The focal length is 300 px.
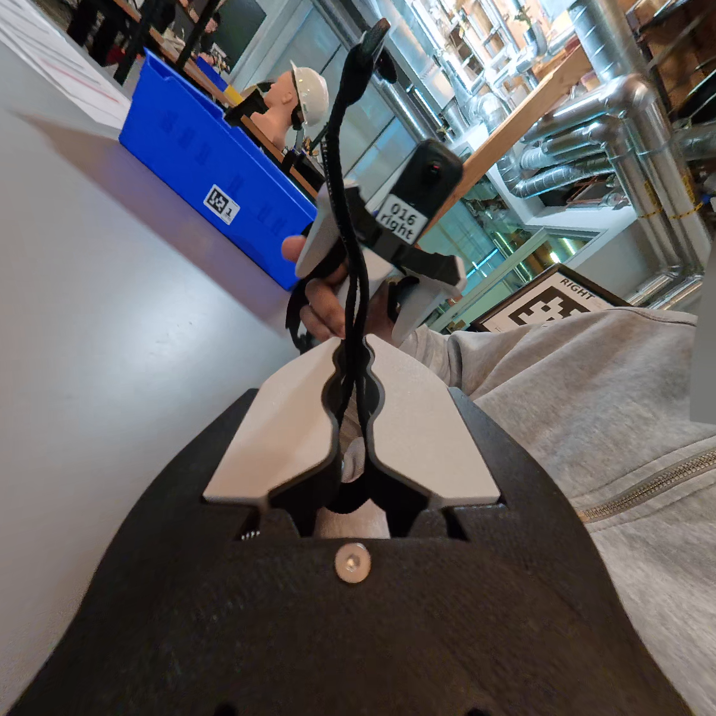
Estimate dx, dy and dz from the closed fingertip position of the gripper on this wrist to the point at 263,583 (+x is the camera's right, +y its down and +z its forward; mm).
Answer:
(-14, 45, -97)

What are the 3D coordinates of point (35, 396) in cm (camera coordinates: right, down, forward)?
(-13.7, 1.7, 12.7)

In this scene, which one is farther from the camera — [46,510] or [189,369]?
[189,369]

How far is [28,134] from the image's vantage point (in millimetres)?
247

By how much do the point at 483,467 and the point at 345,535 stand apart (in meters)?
0.18

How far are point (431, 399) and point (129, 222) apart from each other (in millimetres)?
320

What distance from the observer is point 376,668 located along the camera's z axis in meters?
0.04

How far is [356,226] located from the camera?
7.43 inches

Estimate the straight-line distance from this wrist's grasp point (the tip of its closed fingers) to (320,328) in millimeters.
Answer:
106

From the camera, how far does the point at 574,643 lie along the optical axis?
0.04 meters

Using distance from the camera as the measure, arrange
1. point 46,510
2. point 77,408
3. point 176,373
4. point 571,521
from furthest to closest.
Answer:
1. point 176,373
2. point 77,408
3. point 46,510
4. point 571,521

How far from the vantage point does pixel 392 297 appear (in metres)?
0.24

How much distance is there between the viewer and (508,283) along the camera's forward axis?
4.29 m

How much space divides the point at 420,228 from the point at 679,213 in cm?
295.9

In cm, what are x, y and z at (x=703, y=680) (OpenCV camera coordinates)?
(14.9, 13.9, 13.0)

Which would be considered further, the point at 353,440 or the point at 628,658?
the point at 353,440

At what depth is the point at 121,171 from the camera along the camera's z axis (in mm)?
321

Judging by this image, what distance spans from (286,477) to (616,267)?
11.838 ft

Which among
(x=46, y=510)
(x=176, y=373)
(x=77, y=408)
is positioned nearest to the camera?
(x=46, y=510)

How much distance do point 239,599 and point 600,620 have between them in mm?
56

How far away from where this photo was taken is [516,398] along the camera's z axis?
29.8 centimetres

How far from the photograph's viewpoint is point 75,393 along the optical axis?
140 mm

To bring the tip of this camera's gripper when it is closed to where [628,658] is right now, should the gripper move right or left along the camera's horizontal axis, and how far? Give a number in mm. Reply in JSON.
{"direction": "right", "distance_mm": 40}

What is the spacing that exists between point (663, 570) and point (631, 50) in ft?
10.19

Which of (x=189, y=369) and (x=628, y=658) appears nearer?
(x=628, y=658)

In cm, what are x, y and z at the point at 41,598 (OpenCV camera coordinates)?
(-9.8, 7.4, 9.3)

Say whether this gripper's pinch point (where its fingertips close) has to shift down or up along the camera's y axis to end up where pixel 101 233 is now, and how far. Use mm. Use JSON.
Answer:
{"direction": "up", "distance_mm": 86}
